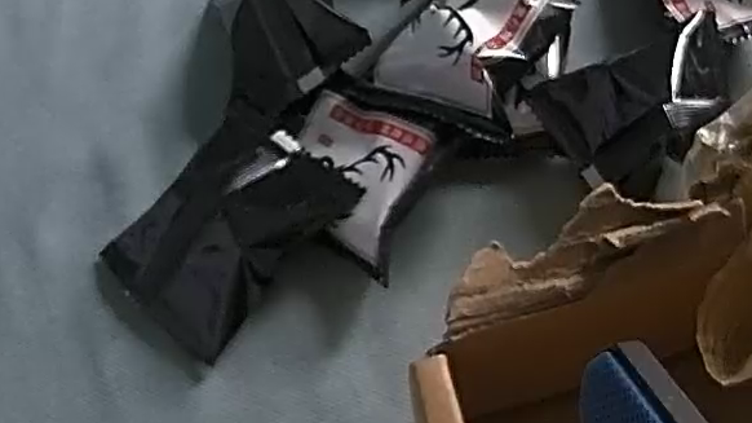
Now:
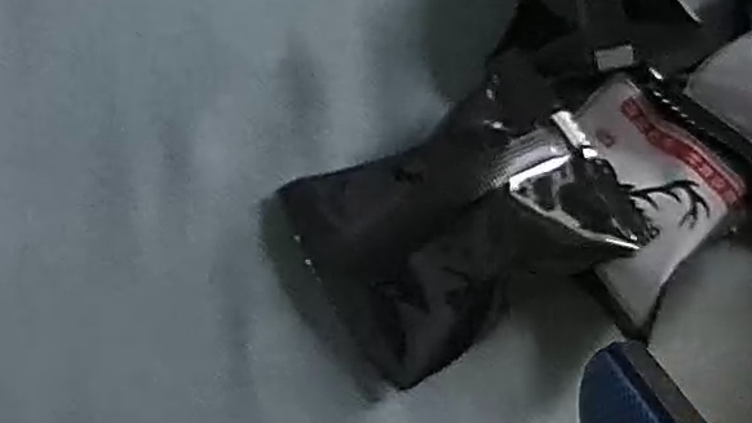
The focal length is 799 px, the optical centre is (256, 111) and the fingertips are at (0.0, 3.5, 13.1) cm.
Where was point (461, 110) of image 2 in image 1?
[203, 155]
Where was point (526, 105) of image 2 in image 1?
[251, 136]
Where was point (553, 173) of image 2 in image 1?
[273, 175]
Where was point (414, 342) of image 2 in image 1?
[213, 328]
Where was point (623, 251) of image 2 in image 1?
[341, 213]
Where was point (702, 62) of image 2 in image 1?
[379, 57]
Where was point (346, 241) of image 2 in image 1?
[144, 270]
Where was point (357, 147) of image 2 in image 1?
[151, 207]
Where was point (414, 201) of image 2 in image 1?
[180, 225]
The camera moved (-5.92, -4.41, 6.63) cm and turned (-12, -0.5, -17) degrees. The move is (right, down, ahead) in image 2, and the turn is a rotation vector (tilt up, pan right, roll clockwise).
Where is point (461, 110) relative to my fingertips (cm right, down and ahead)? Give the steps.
Match in image 1: (203, 155)
Lens distortion: small
Corrected for the turn = (203, 155) rotated by (12, 0.5, 17) degrees = (224, -28)
Shift in x = 224 - 461 = -237 px
Pixels from centre = 224 - 256 = -32 px
Depth = (focal length · move right - pixels from centre · move ahead) / shift = (799 · (-5.92) - (-32) · 6.63) / (-237) = (-4730.08 - (-212.16)) / (-237) = -4517.92 / (-237) = 19.1 cm
Right of the camera = (x - centre x) · depth / focal length = (461 - 256) · 19.1 / 799 = 4.9 cm
Down from the camera = (y - centre y) · depth / focal length = (110 - 111) · 19.1 / 799 = 0.0 cm
From the fingertips = (right, down, depth) - fingertips = (4.9, 0.0, 19.1) - (0.0, 3.5, 13.1) = (4.9, -3.5, 6.0) cm
Between the fingers? no
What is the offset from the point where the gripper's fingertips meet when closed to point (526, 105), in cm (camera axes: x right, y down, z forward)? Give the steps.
Match in image 1: (251, 136)
Lens distortion: small
Corrected for the turn = (251, 136) rotated by (12, 0.5, 17) degrees = (276, -32)
Shift in x = 276 - 526 = -250 px
Pixels from centre = 276 - 256 = 20 px
Depth = (focal length · move right - pixels from centre · move ahead) / shift = (799 · (-5.92) - 20 · 6.63) / (-250) = (-4730.08 - 132.6) / (-250) = -4862.68 / (-250) = 19.5 cm
Right of the camera ≈ 6.8 cm
Down from the camera ≈ -0.2 cm
From the fingertips = (right, down, depth) - fingertips = (6.8, -0.2, 19.5) - (0.0, 3.5, 13.1) = (6.8, -3.7, 6.4) cm
Between the fingers? no
